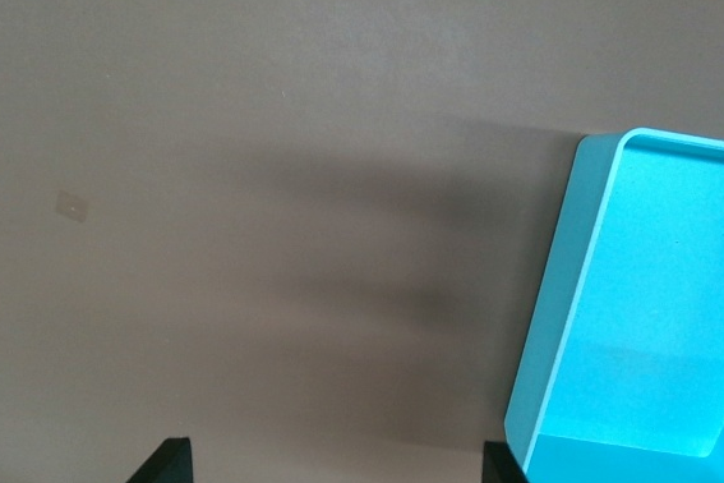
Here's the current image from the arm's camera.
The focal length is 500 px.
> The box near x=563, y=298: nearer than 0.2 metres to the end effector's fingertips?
No.
